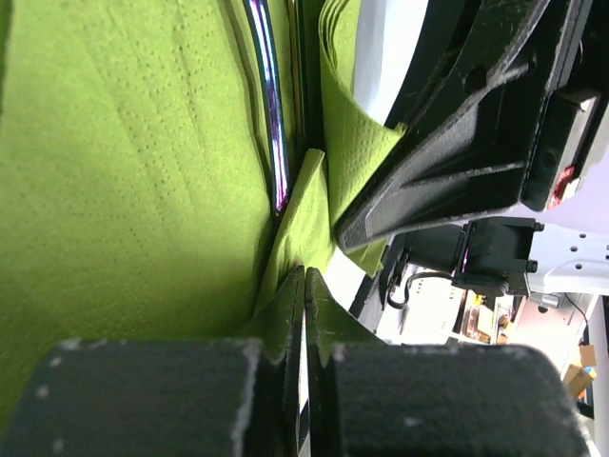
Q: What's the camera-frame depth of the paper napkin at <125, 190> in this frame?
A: 7.1 cm.
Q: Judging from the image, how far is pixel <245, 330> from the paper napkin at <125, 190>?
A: 4.0 cm.
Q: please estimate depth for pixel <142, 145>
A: 7.2 cm.
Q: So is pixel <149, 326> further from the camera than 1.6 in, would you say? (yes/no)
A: Yes.
